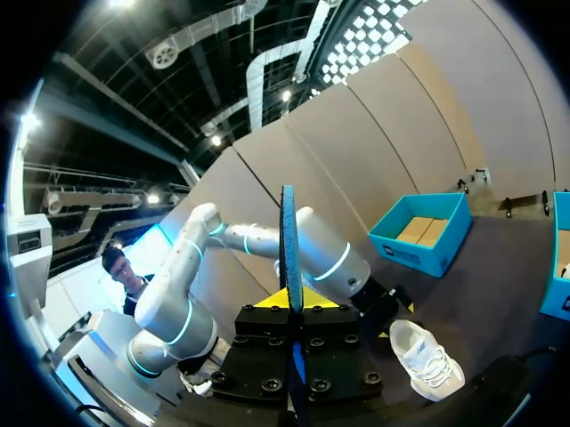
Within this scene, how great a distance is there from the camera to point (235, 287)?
1.986m

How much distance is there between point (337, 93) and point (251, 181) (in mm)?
1320

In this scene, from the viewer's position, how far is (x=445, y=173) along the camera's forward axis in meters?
1.712

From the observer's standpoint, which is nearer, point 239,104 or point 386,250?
point 386,250

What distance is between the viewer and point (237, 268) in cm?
199.8

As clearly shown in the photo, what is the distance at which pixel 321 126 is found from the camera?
1798 mm

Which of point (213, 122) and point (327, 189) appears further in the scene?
point (213, 122)

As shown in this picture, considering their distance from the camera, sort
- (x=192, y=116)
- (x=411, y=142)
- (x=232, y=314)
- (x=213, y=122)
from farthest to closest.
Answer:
(x=213, y=122) → (x=192, y=116) → (x=232, y=314) → (x=411, y=142)

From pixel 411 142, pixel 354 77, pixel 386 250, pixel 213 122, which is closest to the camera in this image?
pixel 386 250

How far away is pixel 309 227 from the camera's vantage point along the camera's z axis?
32.5 centimetres

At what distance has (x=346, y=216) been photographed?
6.581ft

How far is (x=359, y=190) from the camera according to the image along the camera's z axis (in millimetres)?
1978

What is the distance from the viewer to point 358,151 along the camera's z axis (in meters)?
1.850

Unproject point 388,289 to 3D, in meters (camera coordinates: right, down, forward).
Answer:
(0.346, 0.269, 0.618)

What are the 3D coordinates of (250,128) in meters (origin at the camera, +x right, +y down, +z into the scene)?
(-1.746, -3.360, 6.258)

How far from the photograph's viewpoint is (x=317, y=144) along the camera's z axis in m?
1.859

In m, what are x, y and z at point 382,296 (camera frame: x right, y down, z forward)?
(0.174, 0.160, 0.334)

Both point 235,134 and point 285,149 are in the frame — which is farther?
point 235,134

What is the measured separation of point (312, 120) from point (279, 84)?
521.6 cm

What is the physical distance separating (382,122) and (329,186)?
3.143 feet

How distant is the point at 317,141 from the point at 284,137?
1.147 ft

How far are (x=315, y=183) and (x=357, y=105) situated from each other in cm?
100.8

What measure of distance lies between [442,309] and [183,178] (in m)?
7.101
